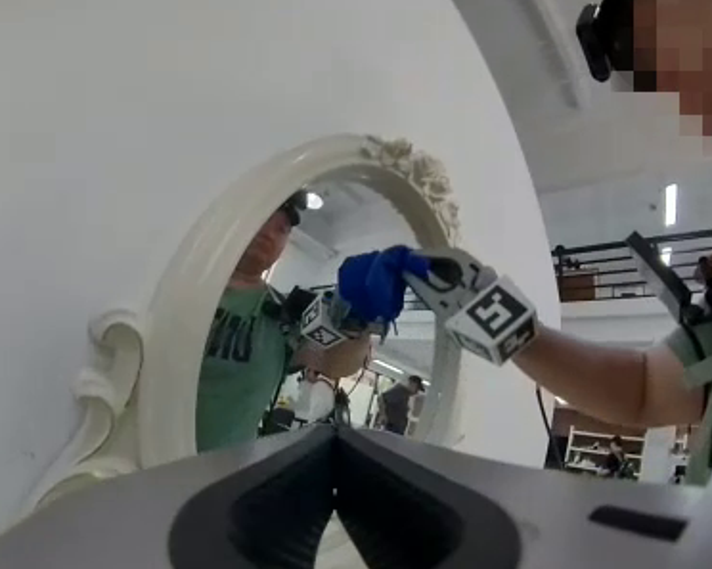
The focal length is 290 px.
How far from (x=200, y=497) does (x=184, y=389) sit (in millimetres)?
194

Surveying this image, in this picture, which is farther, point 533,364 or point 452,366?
point 452,366

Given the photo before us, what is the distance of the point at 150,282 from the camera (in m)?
0.234

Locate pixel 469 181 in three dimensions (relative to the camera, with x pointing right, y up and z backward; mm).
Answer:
(322, 289, -765)

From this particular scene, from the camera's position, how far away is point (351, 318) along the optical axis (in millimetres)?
416

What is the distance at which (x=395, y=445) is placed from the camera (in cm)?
9.2

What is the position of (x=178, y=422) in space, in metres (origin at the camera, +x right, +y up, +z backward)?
(-0.148, -0.118, -0.205)

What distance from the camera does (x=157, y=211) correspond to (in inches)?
9.52

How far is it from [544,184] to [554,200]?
0.339m

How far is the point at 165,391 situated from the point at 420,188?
18.57 inches

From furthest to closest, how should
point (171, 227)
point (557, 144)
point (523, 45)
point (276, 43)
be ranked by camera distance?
point (557, 144) → point (523, 45) → point (276, 43) → point (171, 227)

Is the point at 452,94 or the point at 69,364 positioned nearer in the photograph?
the point at 69,364

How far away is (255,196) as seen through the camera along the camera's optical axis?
0.276 metres

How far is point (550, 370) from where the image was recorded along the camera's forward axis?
37.2 centimetres

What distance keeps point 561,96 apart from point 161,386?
5556mm

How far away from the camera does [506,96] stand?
12.622 feet

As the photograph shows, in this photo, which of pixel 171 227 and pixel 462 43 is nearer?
pixel 171 227

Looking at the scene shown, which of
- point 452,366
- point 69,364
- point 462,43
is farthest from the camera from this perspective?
point 462,43

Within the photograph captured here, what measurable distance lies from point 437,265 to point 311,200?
0.658ft

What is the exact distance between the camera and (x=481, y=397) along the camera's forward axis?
630 millimetres

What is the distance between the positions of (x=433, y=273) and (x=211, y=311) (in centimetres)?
30.1

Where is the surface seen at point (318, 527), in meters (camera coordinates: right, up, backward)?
(-0.013, -0.092, -0.090)

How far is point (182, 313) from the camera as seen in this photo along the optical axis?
220 millimetres
